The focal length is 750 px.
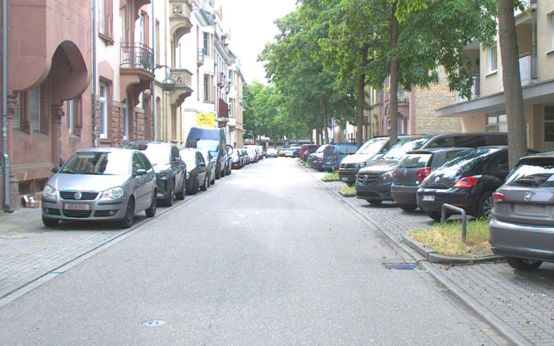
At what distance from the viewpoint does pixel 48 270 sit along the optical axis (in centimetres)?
925

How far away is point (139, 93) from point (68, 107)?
8.68 meters

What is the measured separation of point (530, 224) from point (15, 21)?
42.8 ft

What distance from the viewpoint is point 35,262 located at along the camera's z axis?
10.0 m

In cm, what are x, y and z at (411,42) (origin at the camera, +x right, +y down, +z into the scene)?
(444, -412, 2459)

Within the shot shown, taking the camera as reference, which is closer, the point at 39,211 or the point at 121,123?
the point at 39,211

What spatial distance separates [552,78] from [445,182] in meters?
14.4

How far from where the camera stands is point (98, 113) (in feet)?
85.6

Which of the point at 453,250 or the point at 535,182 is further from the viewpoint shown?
the point at 453,250

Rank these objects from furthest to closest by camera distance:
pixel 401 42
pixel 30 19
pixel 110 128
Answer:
pixel 110 128 → pixel 401 42 → pixel 30 19

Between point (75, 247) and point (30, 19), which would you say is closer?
point (75, 247)

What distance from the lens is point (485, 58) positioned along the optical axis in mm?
35821

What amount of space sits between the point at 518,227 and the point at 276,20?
55490 millimetres

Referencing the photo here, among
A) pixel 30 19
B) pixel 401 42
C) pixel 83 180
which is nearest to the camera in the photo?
pixel 83 180

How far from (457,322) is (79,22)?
1569 cm

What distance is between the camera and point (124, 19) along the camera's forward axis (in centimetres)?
3052

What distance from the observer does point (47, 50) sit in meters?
17.3

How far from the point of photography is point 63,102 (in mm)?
21279

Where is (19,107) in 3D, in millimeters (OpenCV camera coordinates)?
(-5977, -1466, 17688)

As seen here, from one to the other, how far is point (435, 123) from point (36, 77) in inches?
1428

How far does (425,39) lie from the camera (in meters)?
24.5

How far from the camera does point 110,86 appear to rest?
28.3m

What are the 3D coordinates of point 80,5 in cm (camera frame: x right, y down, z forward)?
(-520, -423, 2001)
